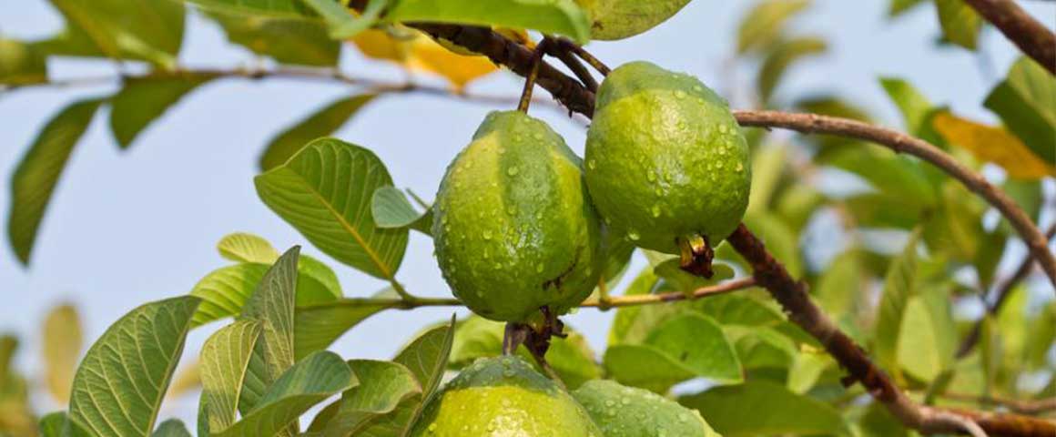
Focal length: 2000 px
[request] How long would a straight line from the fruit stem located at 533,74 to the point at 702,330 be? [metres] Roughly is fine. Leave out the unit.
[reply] 0.19
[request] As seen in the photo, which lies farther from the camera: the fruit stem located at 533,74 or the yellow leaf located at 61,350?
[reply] yellow leaf
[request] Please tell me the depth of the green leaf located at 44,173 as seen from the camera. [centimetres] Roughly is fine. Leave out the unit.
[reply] 111
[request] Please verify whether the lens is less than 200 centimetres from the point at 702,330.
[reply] yes
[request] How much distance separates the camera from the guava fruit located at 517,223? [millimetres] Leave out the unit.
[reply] 712
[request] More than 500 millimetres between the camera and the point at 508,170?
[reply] yes
